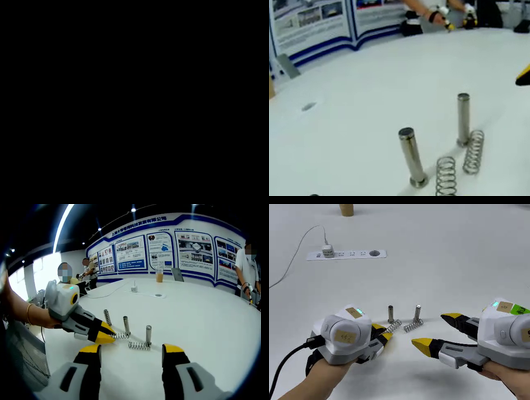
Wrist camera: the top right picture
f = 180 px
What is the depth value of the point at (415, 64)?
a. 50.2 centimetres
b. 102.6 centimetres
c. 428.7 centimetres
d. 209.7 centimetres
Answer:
a
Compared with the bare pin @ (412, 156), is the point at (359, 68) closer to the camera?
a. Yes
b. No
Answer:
b
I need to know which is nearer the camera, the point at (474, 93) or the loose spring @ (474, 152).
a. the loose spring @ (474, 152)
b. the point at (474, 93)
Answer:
a
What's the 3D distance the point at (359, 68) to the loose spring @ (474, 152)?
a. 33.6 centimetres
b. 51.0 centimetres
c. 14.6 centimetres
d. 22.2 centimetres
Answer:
b
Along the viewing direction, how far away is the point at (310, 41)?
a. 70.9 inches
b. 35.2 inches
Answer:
a
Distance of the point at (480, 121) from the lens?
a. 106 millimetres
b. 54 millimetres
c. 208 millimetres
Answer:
c
